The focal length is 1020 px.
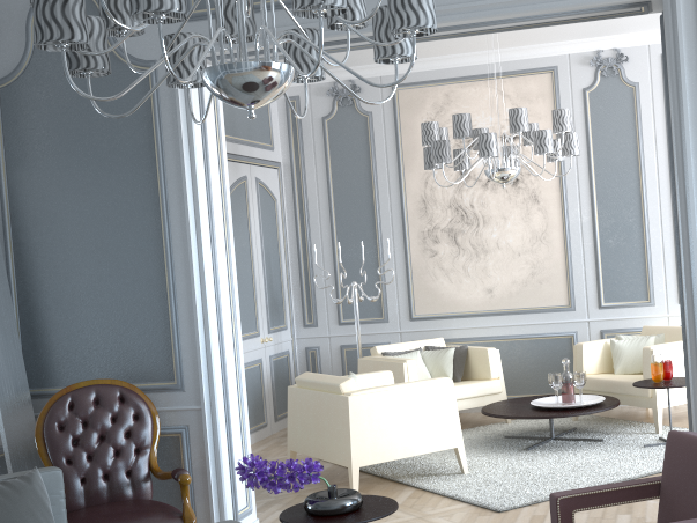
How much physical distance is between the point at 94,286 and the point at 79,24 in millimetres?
2448

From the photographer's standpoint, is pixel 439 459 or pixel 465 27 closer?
pixel 465 27

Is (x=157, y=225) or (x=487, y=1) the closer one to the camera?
(x=487, y=1)

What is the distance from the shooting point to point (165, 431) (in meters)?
4.59

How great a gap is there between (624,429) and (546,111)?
2.51 meters

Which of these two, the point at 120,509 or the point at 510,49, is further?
the point at 510,49

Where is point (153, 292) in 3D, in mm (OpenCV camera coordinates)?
(-853, 135, 4604)

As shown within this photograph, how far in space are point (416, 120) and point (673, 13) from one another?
412cm

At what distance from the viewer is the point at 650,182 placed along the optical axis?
7.42 m

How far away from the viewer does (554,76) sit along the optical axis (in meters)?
7.61

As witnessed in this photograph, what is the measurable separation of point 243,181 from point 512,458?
2.91 meters

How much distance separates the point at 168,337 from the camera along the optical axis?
4.59 meters

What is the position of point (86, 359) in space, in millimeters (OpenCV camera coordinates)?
(-1168, 438, 4713)

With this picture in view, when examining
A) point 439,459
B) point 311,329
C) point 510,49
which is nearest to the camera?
point 439,459

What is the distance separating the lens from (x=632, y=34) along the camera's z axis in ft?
24.1

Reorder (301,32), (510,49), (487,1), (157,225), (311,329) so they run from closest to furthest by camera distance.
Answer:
(301,32)
(487,1)
(157,225)
(510,49)
(311,329)

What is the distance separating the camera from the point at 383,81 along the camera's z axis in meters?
8.02

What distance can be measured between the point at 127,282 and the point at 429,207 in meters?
3.70

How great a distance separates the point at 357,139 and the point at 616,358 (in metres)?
2.67

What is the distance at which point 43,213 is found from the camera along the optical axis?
4757 millimetres

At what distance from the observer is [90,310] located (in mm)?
4698

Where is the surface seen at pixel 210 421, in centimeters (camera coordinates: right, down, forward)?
(-60, 70, 455)

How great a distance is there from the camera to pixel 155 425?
14.8 ft
